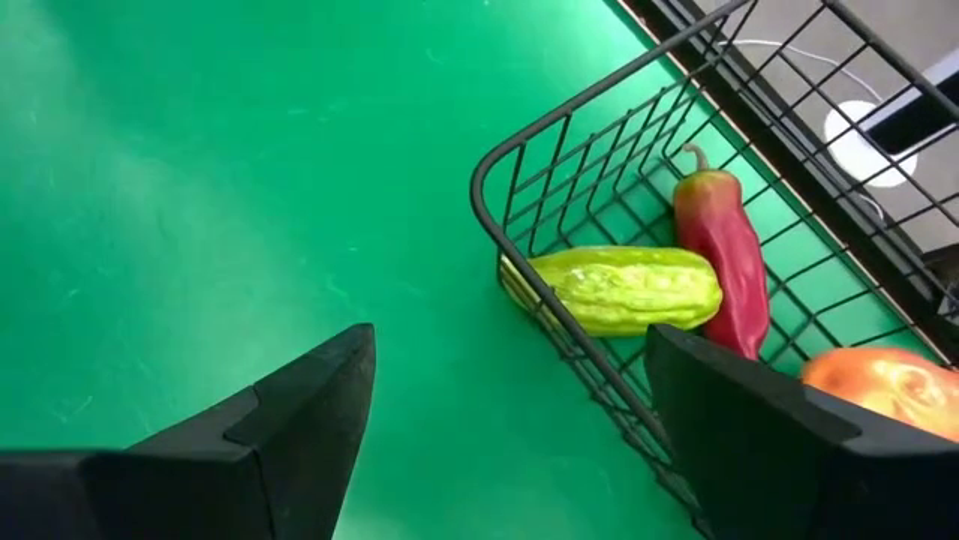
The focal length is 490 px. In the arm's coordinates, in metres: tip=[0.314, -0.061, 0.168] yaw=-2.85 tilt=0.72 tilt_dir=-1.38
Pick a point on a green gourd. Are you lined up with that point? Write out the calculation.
Green gourd: at (630, 288)
Going straight down, the gripper lands at: (468, 412)
Error right in the picture ≈ 0.079 m
Error up in the picture ≈ 0.059 m
Picture right, in the arm's axes = (cos(yaw), sin(yaw)) = (cos(-2.85), sin(-2.85)) = (-0.958, -0.287)
Picture up, in the arm's axes = (-sin(yaw), cos(yaw)) = (0.287, -0.958)
Move = error right × picture right + error up × picture up = 0.079 × (-0.958, -0.287) + 0.059 × (0.287, -0.958) = (-0.059, -0.079) m
Target = tip + move = (0.314, -0.061) + (-0.059, -0.079) = (0.255, -0.140) m
Length of the move = √((-0.059)² + (-0.079)²) = 0.099 m
Lined up (within 0.02 m)? 0.099 ≥ 0.02, so no
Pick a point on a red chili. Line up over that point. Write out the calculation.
Red chili: at (719, 246)
Going straight down, the gripper lands at: (468, 412)
Error right in the picture ≈ 0.143 m
Error up in the picture ≈ 0.092 m
Picture right, in the arm's axes = (cos(yaw), sin(yaw)) = (cos(-2.85), sin(-2.85)) = (-0.958, -0.287)
Picture up, in the arm's axes = (-sin(yaw), cos(yaw)) = (0.287, -0.958)
Move = error right × picture right + error up × picture up = 0.143 × (-0.958, -0.287) + 0.092 × (0.287, -0.958) = (-0.111, -0.129) m
Target = tip + move = (0.314, -0.061) + (-0.111, -0.129) = (0.203, -0.190) m
Length of the move = √((-0.111)² + (-0.129)²) = 0.170 m
Lined up to begin with (within 0.02 m)? 0.170 ≥ 0.02, so no
